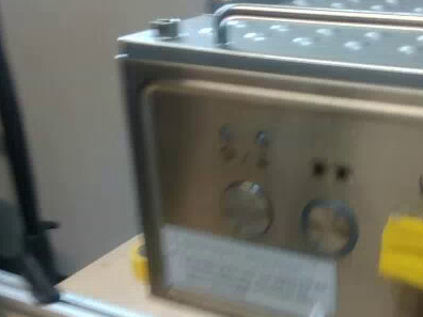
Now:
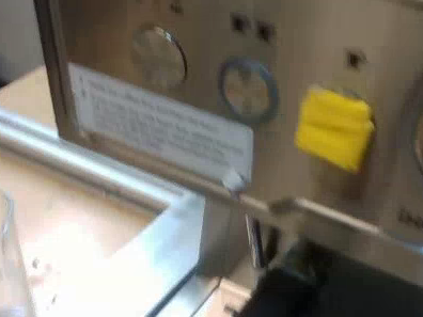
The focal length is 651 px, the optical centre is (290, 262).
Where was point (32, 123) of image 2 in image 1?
[99, 306]
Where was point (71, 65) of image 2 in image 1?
[165, 227]
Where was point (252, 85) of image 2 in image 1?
[334, 222]
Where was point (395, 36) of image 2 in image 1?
out of view
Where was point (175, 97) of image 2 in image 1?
[261, 242]
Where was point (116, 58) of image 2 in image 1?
[207, 214]
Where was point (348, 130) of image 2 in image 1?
out of view
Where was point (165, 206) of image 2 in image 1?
out of view
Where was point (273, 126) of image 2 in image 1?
[355, 257]
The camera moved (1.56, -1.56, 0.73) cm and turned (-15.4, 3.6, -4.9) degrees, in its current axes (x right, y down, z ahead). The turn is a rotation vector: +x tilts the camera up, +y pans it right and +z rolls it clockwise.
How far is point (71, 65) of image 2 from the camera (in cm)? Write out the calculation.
Match in image 1: (165, 227)
Lens distortion: small
With the camera's turn undone = (165, 227) rotated by (15.4, -3.6, 4.9) degrees = (125, 29)
Disparity in x = 125 − 71 = 54 px
Pixels from centre = 125 − 290 = -165 px
Depth = (focal length × move right − pixels from centre × move ahead) ÷ disparity = (651 × 1.56 − (-165) × 0.73) ÷ 54 = (1015.56 − (-120.45)) ÷ 54 = 1136.01 ÷ 54 = 21.0 cm
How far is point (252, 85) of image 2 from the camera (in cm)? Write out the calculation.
Match in image 1: (334, 222)
Lens distortion: small
With the camera's turn undone = (334, 222) rotated by (15.4, -3.6, 4.9) degrees = (305, 42)
Disparity in x = 305 − 252 = 53 px
Pixels from centre = 305 − 290 = 15 px
Depth = (focal length × move right − pixels from centre × move ahead) ÷ disparity = (651 × 1.56 − 15 × 0.73) ÷ 53 = (1015.56 − 10.95) ÷ 53 = 1004.61 ÷ 53 = 19.0 cm
